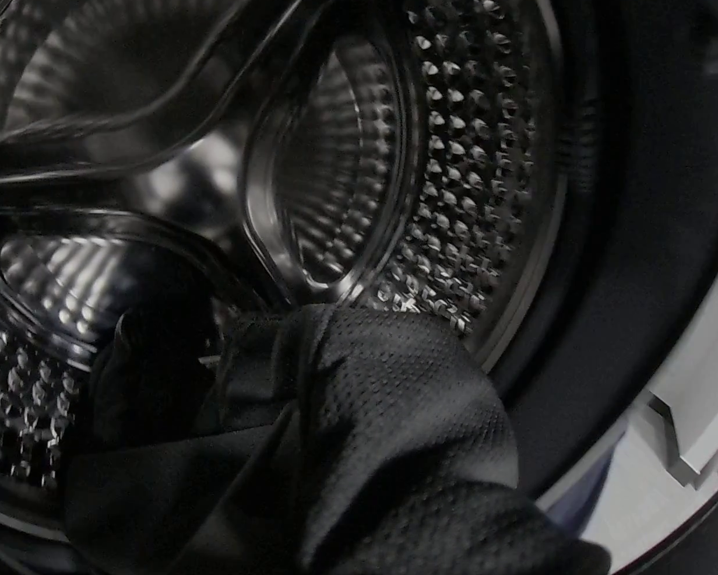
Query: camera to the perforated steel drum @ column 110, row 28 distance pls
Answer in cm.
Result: 13.3
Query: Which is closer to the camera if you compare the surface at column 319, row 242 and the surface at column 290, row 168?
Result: surface at column 290, row 168
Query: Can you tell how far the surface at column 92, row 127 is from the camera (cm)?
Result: 16.0
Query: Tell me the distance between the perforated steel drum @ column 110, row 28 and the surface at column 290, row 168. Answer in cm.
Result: 20.5
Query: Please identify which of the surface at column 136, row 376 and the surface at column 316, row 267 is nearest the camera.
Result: surface at column 136, row 376
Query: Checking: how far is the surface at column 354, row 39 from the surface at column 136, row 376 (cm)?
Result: 36.5
